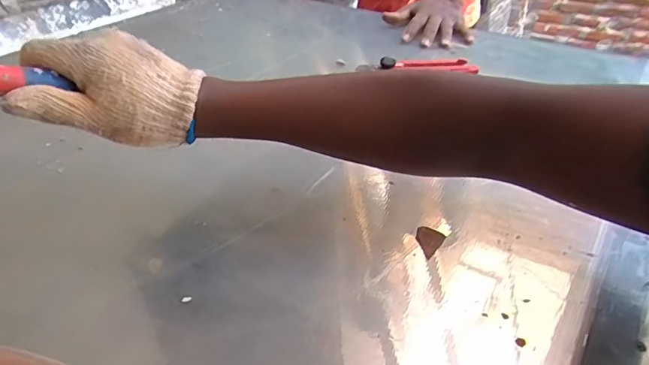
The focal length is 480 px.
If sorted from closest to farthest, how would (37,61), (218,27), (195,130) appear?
(37,61), (195,130), (218,27)

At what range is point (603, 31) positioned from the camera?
7.664 ft

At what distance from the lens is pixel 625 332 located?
31.8cm

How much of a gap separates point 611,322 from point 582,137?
0.420ft

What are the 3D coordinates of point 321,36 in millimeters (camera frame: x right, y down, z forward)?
(-5, -270, 883)

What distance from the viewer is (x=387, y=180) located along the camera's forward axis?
45.7 centimetres

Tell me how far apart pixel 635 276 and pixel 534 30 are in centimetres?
259.5

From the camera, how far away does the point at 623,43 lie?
236.4 centimetres

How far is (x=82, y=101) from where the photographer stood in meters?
0.342

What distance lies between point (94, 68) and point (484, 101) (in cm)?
28.7

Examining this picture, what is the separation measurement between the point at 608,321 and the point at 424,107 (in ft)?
0.648

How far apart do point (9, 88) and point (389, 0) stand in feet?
3.109

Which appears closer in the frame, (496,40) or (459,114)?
(459,114)

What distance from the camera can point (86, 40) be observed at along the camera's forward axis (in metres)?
0.346

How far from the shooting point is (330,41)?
0.884m

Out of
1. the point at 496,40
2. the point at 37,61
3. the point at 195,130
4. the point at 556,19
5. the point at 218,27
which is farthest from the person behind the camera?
the point at 556,19

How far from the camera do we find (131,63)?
357 millimetres

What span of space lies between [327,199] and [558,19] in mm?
2451

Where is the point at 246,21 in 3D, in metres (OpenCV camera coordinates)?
(-0.139, -0.288, 0.853)

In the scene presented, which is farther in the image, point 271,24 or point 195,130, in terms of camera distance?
point 271,24

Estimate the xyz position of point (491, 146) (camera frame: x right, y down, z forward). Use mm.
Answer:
(129, -28, 368)

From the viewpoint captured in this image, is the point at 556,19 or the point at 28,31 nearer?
the point at 28,31

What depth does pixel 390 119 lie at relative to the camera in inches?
15.21
